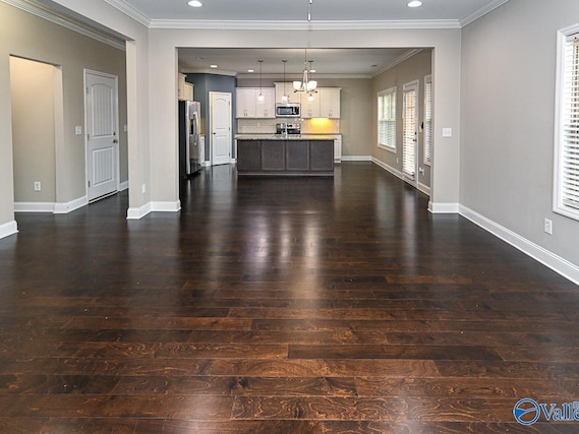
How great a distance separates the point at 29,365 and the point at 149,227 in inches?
162

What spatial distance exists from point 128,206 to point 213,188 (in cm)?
273

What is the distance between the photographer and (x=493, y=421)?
238 centimetres

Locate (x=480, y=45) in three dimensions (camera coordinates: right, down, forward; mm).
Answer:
(2268, -2039, 7037)

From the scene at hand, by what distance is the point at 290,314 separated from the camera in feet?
12.4

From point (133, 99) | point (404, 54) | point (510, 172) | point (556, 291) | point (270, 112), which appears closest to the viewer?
point (556, 291)

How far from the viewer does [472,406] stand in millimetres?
2513

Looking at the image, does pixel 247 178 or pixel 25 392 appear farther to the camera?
pixel 247 178

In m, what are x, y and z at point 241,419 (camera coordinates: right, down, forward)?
(-0.19, 0.82, 2.41)

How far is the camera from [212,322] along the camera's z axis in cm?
362

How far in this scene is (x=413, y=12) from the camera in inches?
282

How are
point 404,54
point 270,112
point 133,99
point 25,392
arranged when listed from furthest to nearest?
point 270,112, point 404,54, point 133,99, point 25,392

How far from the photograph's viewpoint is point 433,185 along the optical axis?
810cm

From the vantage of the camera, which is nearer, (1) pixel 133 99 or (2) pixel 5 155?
(2) pixel 5 155

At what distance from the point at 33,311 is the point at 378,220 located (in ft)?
15.1

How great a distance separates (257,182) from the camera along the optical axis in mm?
12185

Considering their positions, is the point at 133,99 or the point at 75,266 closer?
the point at 75,266

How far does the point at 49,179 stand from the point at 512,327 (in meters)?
6.38

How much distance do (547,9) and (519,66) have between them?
743mm

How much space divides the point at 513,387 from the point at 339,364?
0.81 meters

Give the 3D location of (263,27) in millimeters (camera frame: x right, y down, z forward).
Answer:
(-350, -2500, 7827)

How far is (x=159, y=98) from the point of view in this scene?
8086mm

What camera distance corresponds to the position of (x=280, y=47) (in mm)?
7933
